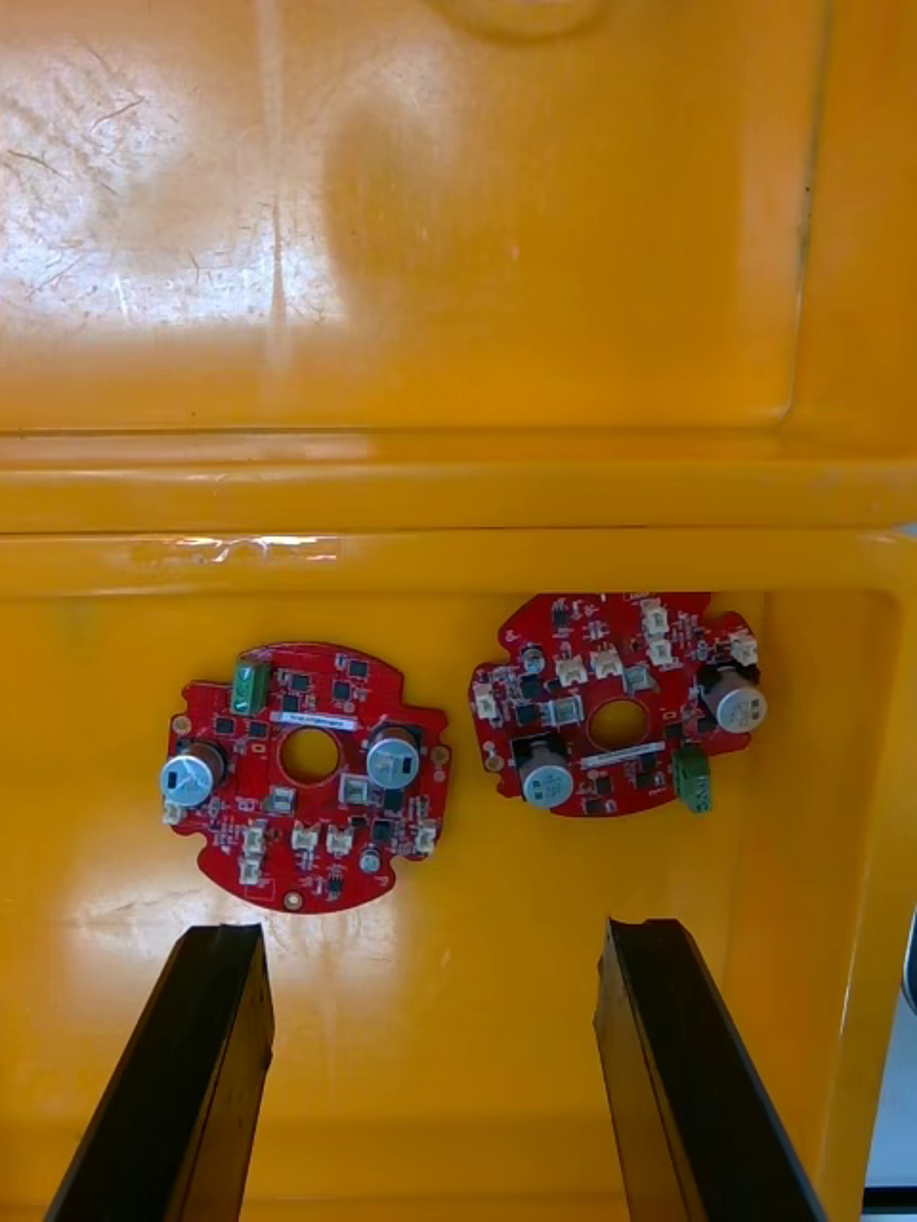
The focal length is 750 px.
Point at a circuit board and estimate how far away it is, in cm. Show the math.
Location: (390, 783)
Endpoints: (168, 755), (443, 800)
Size in pixels = sqrt((443 - 168)^2 + (800 - 755)^2) = 279 px
True size ≈ 8.8 cm
Depth = focal length * true size / size in pixels = 750 * 8.8 / 279 = 23.7 cm
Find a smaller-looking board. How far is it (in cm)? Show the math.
Location: (543, 722)
Endpoints: (470, 706), (765, 702)
Size in pixels = sqrt((765 - 470)^2 + (706 - 702)^2) = 295 px
True size ≈ 8.8 cm
Depth = focal length * true size / size in pixels = 750 * 8.8 / 295 = 22.4 cm
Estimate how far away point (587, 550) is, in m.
0.171
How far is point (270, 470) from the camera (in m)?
0.167
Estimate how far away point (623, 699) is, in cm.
24.0
